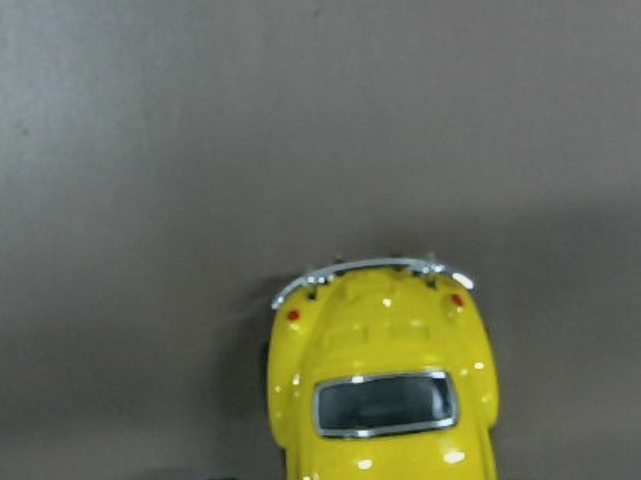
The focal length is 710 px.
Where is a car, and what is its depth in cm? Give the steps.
Position in the image: (390, 479)
Edge pixels: (285, 454), (491, 442)
Apparent size = √((491 − 285)² + (454 − 442)²) = 206 px
Actual size ≈ 4.1 cm
Depth = focal length × actual size / apparent size = 710 × 4.1 / 206 = 14.1 cm
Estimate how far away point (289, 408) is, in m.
0.146
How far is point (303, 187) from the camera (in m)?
0.162
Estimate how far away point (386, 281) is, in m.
0.148
